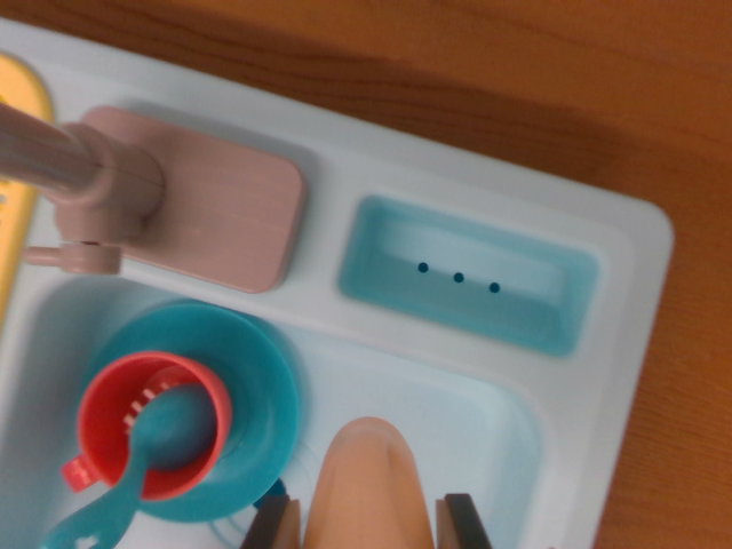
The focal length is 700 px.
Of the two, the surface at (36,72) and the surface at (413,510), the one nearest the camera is the surface at (413,510).
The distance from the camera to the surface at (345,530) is 11.6 cm.
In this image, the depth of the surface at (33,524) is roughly 31.2 cm.
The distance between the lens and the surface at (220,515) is 31.2 cm.
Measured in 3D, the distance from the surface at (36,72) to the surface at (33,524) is 19.3 cm.
